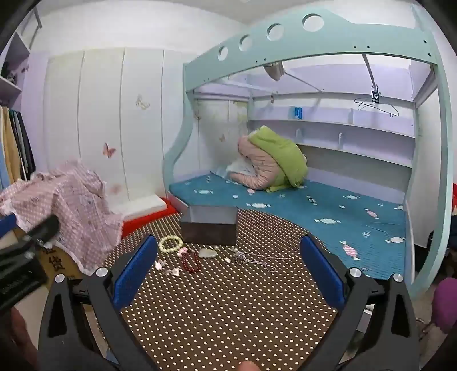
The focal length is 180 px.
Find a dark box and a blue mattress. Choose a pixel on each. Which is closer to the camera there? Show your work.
Dark box: at (203, 224), depth ≈ 41.5 cm
Blue mattress: at (346, 219), depth ≈ 96.1 cm
Depths: 41.5 < 96.1
Closer: dark box
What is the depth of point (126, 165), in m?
1.382
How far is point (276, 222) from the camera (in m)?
0.526
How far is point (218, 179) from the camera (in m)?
1.820
